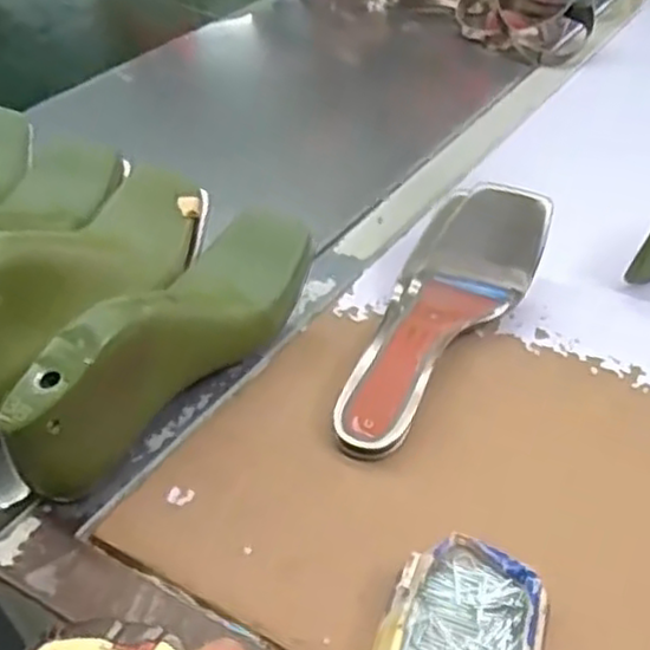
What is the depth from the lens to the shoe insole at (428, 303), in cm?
56.2
